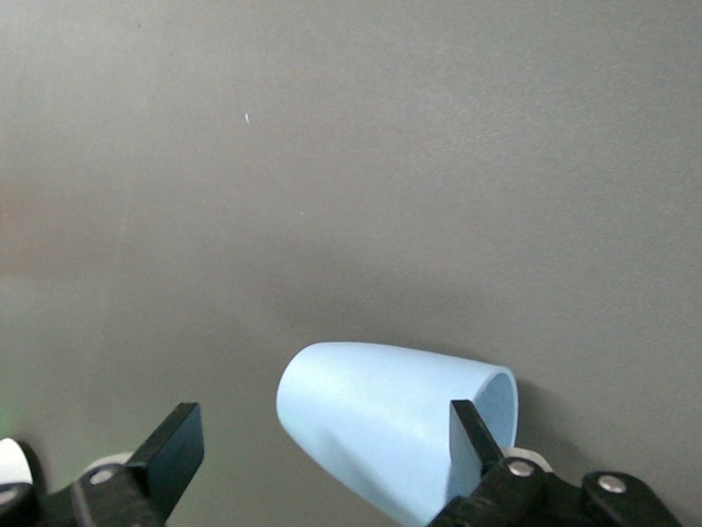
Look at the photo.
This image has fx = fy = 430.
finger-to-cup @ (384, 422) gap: 0.9 inches
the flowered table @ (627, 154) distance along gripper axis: not found
